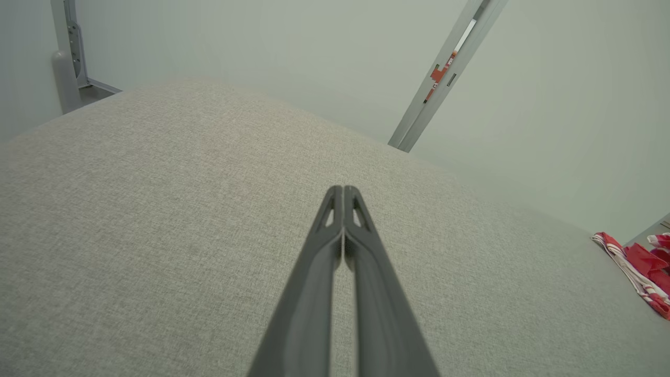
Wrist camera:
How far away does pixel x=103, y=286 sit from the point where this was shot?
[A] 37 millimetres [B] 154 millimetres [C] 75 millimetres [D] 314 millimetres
B
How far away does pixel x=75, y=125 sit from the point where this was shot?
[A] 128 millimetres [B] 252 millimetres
B
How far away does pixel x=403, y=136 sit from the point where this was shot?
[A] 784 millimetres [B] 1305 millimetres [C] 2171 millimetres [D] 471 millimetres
A
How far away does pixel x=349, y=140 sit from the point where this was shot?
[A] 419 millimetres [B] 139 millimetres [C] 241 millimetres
A
